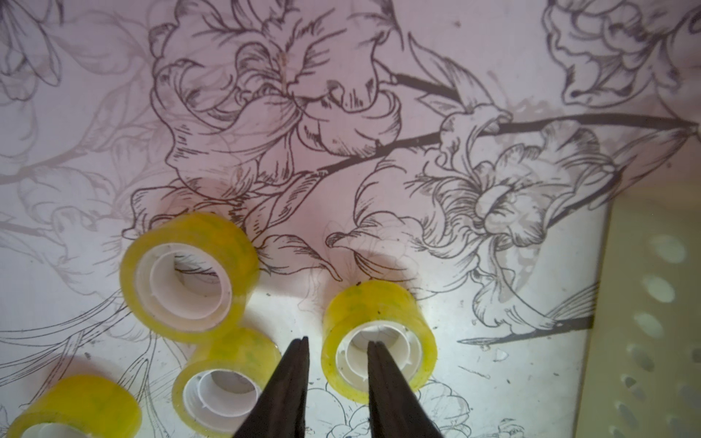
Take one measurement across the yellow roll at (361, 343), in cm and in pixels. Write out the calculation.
Physical size ≈ 4.1 cm
Edges: (321, 354), (428, 326)
Apparent size = √((428 - 321)² + (354 - 326)²) = 111 px
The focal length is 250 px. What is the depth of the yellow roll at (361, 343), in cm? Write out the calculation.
Distance = focal length × physical size / apparent size = 250 × 4.1 / 111 = 9.2 cm
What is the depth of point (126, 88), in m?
0.087
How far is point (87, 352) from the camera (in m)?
0.118
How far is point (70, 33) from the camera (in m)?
0.082
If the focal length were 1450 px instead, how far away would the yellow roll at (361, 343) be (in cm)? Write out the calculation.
Distance = focal length × physical size / apparent size = 1450 × 4.1 / 111 = 53.6 cm
